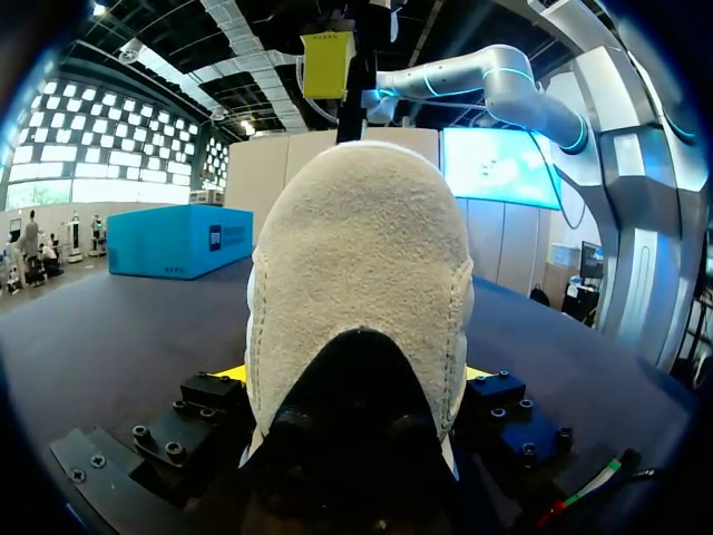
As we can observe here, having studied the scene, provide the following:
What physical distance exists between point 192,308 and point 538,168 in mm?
2194

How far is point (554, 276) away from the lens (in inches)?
80.04

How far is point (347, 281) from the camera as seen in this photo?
65 millimetres

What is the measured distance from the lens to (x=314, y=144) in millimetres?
2187

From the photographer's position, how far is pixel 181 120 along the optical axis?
3.734 meters

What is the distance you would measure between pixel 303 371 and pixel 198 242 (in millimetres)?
435

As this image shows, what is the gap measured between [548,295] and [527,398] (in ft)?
9.516

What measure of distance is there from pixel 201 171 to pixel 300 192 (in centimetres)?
655.3

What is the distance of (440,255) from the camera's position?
0.217 feet

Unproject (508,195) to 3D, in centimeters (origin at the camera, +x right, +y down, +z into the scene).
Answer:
(122.8, -61.7, 151.7)

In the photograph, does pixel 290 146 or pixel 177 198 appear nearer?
pixel 290 146

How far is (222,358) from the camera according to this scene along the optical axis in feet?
0.513

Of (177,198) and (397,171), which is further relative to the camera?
(177,198)

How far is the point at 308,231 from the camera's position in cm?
6.6

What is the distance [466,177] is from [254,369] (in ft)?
6.767

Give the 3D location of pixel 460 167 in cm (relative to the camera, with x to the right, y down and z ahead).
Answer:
(89.4, -88.7, 170.3)

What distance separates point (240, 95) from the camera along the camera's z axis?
3.561m

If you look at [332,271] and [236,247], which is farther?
[236,247]

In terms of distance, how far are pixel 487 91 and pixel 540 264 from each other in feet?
8.917

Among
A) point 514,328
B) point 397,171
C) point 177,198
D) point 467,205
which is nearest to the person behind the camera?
point 397,171

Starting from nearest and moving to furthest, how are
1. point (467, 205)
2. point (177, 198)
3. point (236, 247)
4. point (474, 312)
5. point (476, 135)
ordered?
1. point (474, 312)
2. point (236, 247)
3. point (476, 135)
4. point (467, 205)
5. point (177, 198)

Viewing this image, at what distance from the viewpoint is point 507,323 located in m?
0.253

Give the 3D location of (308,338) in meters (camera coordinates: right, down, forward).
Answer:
(-0.013, 0.018, 0.063)
